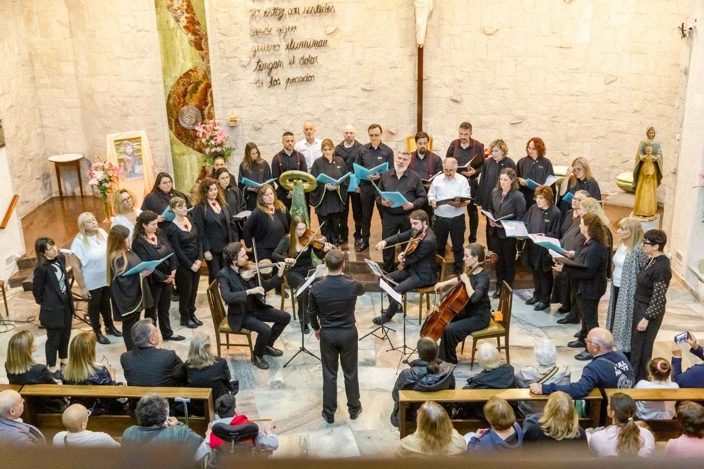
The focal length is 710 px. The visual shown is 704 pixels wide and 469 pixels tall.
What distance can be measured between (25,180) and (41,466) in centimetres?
1202

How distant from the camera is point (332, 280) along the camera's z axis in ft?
18.0

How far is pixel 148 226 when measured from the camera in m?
6.73

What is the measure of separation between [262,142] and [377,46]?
7.90 ft

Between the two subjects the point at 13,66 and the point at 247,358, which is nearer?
the point at 247,358

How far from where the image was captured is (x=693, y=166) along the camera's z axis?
8453mm

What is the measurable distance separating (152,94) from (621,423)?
9.10 metres

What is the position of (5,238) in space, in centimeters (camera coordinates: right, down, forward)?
(-442, 5, 902)

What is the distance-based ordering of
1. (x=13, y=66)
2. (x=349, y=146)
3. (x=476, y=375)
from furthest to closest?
(x=13, y=66), (x=349, y=146), (x=476, y=375)

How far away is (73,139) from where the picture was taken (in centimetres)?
1186

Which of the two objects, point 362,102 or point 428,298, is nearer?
point 428,298

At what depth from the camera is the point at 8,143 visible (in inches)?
427

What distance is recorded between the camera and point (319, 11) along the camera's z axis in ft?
36.2

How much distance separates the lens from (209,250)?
7.77 m

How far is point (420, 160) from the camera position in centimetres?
864

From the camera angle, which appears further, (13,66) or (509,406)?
(13,66)

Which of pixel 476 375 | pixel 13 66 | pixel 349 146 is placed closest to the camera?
pixel 476 375

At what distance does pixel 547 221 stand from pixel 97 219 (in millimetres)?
6715

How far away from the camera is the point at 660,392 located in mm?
4793

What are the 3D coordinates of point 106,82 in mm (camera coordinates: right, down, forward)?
(-3928, -2424, 11289)

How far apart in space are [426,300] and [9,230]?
542 cm

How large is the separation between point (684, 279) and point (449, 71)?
4.85 m

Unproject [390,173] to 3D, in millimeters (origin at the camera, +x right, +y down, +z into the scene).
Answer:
(445, -705, 8219)
